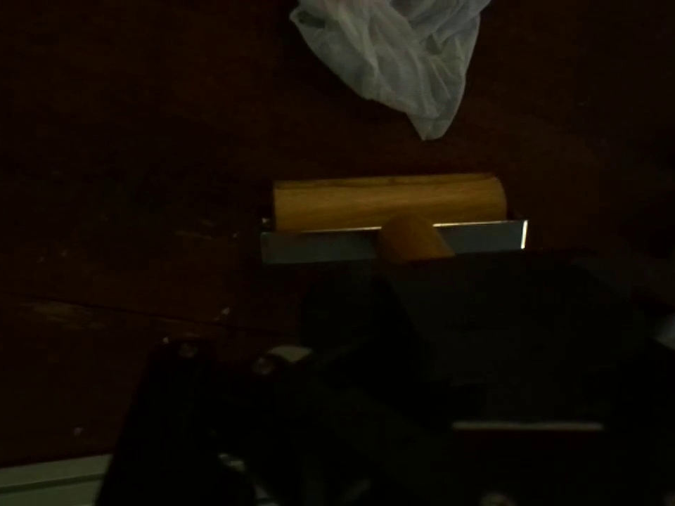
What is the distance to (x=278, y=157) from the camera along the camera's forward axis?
0.265 metres

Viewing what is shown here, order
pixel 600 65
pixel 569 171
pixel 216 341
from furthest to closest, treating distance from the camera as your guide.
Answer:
pixel 216 341, pixel 569 171, pixel 600 65

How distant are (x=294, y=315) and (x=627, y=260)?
0.725 feet

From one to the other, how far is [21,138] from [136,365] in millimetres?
141

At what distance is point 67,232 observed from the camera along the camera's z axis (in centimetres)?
26.9

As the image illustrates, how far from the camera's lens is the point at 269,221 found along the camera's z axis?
0.885ft

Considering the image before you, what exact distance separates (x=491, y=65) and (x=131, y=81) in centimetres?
17.2

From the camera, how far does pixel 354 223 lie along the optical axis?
0.822ft

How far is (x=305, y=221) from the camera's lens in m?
0.250

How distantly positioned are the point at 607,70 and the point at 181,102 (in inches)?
8.59

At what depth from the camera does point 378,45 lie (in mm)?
237

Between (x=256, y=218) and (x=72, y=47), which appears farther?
(x=256, y=218)

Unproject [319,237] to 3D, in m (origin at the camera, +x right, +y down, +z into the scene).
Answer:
(-0.009, -0.008, 0.253)

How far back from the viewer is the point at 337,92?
253 millimetres

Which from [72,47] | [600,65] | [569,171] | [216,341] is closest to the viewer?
[72,47]

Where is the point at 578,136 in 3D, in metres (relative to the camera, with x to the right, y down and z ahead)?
(0.135, -0.065, 0.283)

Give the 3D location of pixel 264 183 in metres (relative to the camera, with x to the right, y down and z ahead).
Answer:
(-0.038, -0.036, 0.270)

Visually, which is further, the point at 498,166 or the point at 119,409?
the point at 119,409

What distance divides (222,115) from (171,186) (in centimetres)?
4.5

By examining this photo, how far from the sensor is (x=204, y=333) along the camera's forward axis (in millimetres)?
311

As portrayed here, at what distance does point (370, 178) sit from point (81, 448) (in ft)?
0.838

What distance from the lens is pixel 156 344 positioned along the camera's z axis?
0.309 m

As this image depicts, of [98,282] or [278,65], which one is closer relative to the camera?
[278,65]
